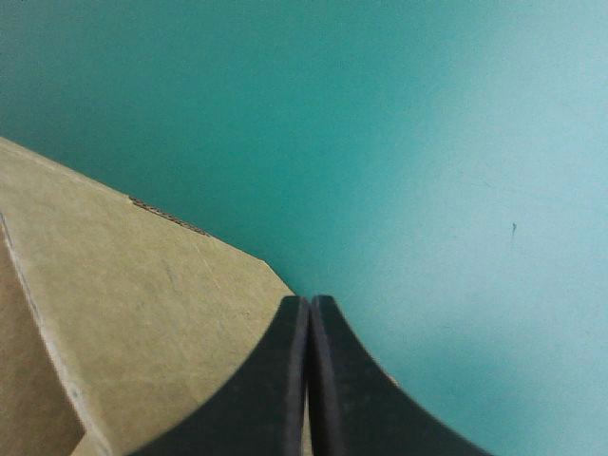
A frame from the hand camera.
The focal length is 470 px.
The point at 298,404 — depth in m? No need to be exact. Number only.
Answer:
0.07
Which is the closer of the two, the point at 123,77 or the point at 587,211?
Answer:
point at 587,211
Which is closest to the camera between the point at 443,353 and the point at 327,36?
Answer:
point at 443,353
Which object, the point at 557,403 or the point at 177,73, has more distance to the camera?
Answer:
point at 177,73
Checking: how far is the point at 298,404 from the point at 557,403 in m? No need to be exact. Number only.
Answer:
0.21
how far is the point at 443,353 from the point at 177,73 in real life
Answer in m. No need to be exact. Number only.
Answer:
0.27
